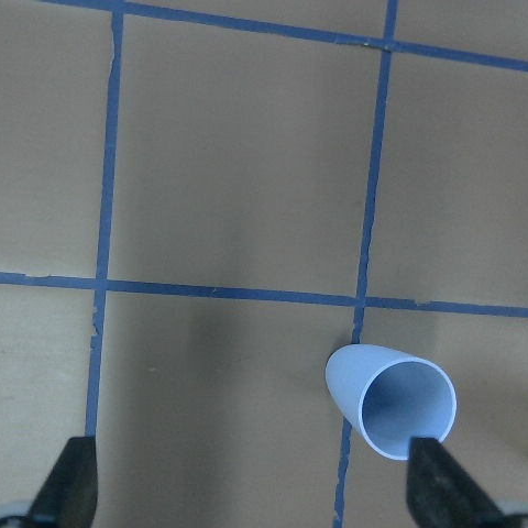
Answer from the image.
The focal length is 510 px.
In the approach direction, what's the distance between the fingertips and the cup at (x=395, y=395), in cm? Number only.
29.2
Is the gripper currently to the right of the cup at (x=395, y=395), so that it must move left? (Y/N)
N
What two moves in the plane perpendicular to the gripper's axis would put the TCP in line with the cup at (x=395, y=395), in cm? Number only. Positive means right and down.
(15.4, 9.3)
